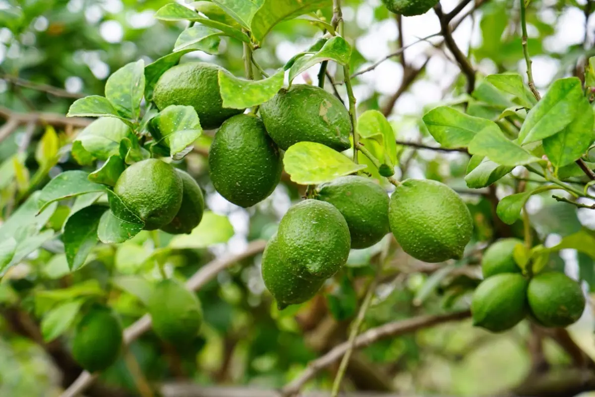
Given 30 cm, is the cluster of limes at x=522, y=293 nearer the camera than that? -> No.
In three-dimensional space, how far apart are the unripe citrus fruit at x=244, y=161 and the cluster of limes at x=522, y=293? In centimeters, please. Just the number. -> 31.1
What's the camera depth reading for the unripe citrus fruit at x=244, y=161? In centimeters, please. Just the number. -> 58.8
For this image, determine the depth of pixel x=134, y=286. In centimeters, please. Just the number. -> 89.4
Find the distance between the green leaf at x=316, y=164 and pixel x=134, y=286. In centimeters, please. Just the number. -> 41.5
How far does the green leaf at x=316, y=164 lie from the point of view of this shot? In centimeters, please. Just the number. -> 54.1
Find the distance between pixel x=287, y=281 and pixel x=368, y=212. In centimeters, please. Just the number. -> 7.7
